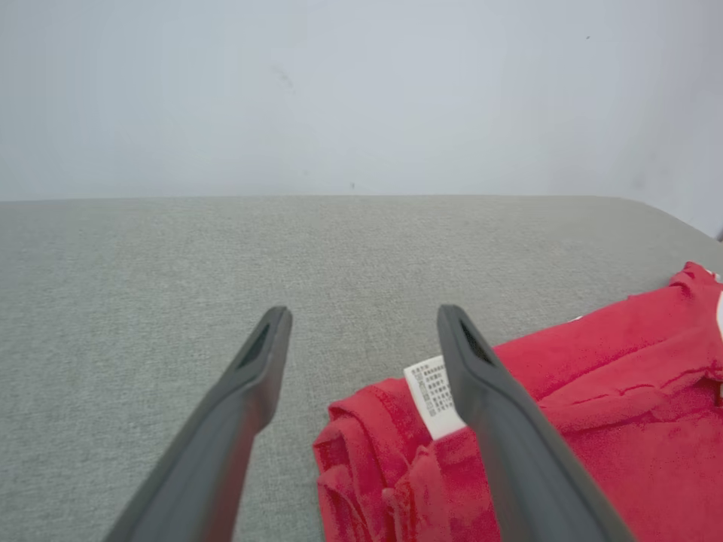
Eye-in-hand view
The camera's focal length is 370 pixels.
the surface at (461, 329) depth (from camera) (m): 0.09
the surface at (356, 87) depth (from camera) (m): 0.58
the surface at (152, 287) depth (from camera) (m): 0.24
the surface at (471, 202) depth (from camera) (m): 0.43
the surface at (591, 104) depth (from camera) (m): 0.73
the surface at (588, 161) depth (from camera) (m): 0.82
